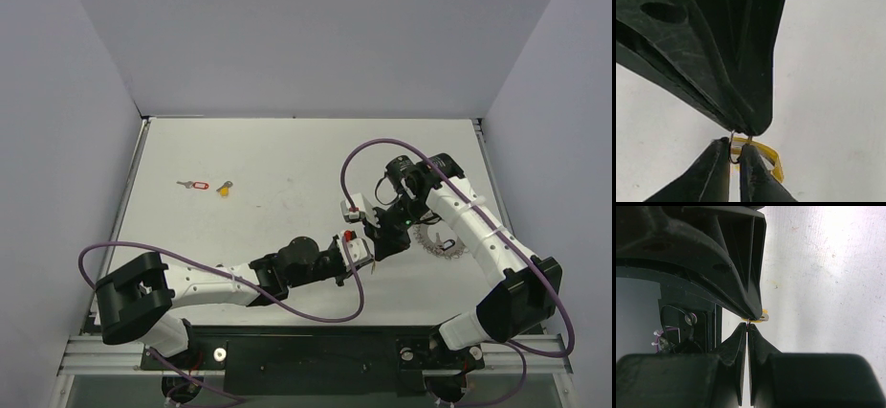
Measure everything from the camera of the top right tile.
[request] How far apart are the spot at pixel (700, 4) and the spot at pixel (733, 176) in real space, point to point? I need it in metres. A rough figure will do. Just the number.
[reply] 0.25
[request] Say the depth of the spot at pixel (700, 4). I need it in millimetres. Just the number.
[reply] 92
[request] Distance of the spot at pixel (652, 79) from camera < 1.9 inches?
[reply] no
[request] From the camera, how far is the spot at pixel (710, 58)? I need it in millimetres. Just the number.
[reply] 97
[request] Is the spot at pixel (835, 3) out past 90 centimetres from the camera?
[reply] no
